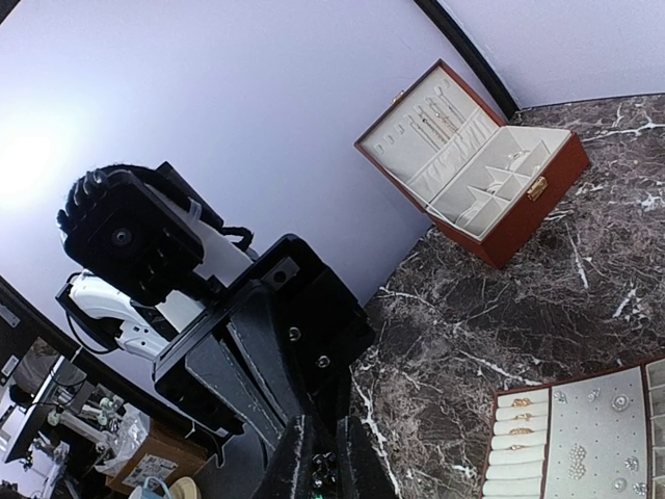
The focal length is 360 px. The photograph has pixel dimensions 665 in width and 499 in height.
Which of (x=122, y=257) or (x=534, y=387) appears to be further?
(x=534, y=387)

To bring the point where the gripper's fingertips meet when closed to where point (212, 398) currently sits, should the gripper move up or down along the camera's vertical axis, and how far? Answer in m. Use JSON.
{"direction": "down", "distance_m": 0.019}

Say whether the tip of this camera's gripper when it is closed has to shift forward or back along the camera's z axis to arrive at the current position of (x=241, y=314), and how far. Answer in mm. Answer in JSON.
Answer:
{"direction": "forward", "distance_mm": 45}

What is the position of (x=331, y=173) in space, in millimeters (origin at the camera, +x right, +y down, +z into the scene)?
(17, -143, 652)

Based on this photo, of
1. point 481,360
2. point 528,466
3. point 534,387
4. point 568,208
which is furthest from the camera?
point 568,208

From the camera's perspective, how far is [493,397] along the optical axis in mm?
334

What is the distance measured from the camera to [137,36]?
499 mm

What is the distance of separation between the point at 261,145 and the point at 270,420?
22.08 inches

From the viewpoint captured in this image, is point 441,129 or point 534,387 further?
point 441,129

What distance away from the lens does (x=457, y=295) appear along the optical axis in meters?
0.488

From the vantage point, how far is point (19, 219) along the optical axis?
19.31 inches

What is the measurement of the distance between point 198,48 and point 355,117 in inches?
12.64

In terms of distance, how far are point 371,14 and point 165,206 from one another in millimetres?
694

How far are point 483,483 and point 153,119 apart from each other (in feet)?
2.251

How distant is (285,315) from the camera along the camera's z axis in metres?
0.147

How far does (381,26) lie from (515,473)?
2.493 feet

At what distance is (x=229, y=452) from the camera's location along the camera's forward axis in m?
0.634

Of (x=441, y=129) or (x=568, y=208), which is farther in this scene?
(x=441, y=129)

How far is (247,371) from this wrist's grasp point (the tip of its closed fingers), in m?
0.042

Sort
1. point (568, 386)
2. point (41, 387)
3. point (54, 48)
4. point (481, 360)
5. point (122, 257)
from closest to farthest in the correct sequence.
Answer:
point (122, 257), point (568, 386), point (481, 360), point (54, 48), point (41, 387)

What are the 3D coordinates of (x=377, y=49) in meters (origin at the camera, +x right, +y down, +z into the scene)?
(0.110, -0.402, 0.632)

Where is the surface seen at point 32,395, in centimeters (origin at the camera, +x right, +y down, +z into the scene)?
(-68.2, 34.1, 59.5)

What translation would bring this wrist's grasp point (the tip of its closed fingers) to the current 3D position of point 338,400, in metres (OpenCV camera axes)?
(0.006, 0.013, 0.052)

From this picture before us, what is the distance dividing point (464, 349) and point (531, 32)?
593 millimetres

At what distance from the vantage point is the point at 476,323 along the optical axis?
0.425 m

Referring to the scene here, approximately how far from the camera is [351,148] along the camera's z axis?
0.653 metres

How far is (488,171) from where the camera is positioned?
0.569m
